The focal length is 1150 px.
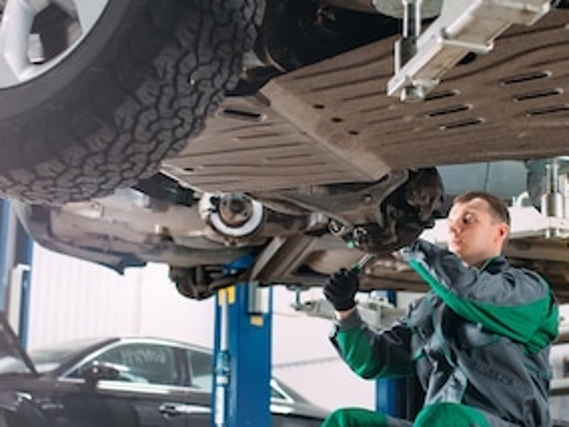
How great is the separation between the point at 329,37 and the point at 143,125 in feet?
2.00

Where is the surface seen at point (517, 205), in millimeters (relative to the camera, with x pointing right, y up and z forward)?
(826, 29, 4048)

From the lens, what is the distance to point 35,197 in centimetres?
213

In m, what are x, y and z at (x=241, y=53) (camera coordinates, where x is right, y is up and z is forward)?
(-0.07, 0.27, 1.94)

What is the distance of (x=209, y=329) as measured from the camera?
1284cm

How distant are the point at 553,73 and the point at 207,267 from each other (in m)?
2.80

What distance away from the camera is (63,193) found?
82.4 inches

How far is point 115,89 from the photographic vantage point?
1.86 metres

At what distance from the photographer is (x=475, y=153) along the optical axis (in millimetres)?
2802

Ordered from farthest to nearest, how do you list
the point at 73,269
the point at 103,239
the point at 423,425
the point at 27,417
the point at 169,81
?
the point at 73,269 → the point at 27,417 → the point at 103,239 → the point at 423,425 → the point at 169,81

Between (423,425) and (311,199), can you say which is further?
(311,199)

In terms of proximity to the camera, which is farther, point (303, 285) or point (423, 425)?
point (303, 285)

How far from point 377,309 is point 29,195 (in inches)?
141

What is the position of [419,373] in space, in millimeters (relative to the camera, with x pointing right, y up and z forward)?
(382, -453, 3237)

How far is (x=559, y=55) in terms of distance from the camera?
89.4 inches

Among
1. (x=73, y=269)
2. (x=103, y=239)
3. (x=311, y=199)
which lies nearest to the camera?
(x=311, y=199)

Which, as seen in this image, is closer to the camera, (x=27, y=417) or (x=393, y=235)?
(x=393, y=235)

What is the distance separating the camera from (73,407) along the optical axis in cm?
634

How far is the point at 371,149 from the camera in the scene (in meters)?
2.85

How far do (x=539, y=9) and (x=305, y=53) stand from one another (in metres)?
0.80

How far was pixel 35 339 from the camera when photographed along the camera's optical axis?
44.0 feet

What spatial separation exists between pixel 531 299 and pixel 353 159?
0.58 meters

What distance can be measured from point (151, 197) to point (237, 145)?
1.10m
